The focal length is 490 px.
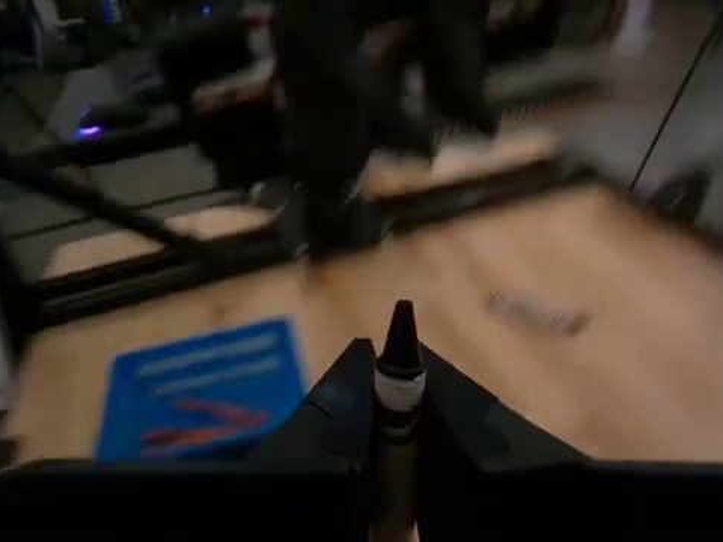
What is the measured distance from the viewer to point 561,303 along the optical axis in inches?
19.55

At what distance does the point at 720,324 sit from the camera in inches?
18.05

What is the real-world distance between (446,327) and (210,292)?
0.866ft

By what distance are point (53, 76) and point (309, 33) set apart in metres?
4.539

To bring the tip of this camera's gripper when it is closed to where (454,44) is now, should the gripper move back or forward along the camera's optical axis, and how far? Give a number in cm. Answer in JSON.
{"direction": "forward", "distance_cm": 8.1}

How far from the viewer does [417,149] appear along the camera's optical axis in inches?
6.88

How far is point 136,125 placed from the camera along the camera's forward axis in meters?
0.836

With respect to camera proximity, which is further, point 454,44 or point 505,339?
point 505,339

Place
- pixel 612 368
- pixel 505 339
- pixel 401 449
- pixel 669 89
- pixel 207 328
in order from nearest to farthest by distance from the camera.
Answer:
1. pixel 401 449
2. pixel 612 368
3. pixel 505 339
4. pixel 207 328
5. pixel 669 89

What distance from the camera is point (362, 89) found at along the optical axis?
18.5 centimetres

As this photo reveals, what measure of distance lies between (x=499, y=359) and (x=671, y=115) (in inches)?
121.17

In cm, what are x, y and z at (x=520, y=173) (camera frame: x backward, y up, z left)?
(-68.7, 13.4, -21.8)

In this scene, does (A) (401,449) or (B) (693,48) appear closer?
(A) (401,449)

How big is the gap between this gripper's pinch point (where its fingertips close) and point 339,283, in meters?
0.436

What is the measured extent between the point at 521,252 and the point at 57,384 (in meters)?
0.503

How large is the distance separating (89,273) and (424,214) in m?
0.410

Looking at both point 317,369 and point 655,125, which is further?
point 655,125

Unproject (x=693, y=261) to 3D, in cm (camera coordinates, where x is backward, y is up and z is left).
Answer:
(-53.5, 1.0, -35.2)

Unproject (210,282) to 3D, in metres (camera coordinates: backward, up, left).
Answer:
(-0.560, -0.013, 0.176)

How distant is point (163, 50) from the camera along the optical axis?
204 millimetres

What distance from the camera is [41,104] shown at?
348.1cm

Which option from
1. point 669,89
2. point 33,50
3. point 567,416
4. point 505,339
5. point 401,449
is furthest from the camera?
point 33,50

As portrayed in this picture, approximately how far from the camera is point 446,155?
764 mm

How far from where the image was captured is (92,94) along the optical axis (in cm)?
98.3

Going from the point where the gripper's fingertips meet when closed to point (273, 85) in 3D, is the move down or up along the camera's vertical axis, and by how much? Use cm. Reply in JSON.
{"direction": "up", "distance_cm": 10.2}

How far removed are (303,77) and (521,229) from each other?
1.505ft

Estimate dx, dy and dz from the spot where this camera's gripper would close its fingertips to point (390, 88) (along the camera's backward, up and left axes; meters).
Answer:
(-0.073, 0.087, -0.006)
